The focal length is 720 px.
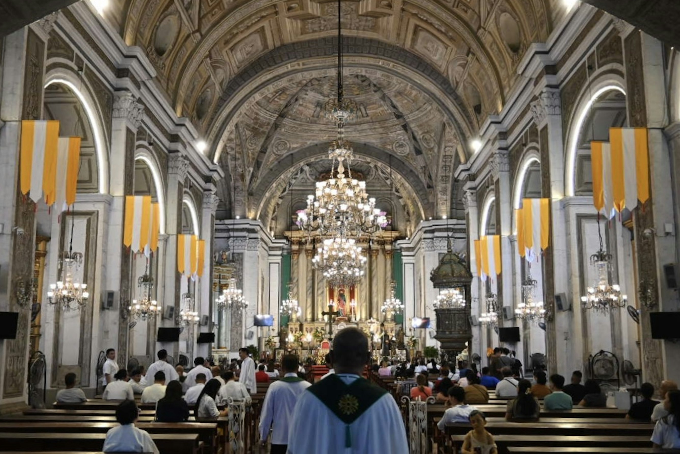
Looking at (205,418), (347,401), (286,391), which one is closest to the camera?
(347,401)

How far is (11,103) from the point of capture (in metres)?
10.0

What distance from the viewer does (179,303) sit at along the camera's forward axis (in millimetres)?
18818

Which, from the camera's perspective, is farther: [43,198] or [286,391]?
[43,198]

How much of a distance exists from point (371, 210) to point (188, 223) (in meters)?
5.84

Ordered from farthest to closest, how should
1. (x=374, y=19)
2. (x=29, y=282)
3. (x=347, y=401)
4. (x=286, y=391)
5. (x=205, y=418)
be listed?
1. (x=374, y=19)
2. (x=29, y=282)
3. (x=205, y=418)
4. (x=286, y=391)
5. (x=347, y=401)

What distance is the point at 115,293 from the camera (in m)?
14.1

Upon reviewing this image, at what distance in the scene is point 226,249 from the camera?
99.2 feet

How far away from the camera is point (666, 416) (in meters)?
5.43

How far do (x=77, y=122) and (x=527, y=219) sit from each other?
887 centimetres

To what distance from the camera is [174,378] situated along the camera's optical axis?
474 inches

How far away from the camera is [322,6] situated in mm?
20253

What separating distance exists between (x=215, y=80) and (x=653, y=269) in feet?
46.8

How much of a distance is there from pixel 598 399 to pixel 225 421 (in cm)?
510

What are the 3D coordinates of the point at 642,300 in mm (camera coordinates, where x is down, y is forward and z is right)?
(1015, 9974, 4185)

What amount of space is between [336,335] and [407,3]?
56.8 feet

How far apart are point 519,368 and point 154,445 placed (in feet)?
21.2

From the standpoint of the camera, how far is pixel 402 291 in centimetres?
3533

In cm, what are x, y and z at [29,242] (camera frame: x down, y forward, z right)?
(23, 1051, -450)

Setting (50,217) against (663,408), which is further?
(50,217)

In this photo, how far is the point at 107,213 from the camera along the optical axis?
1414cm

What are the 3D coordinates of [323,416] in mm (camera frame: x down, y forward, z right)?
(810, 3084, -69)

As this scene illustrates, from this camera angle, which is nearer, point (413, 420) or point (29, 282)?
point (413, 420)
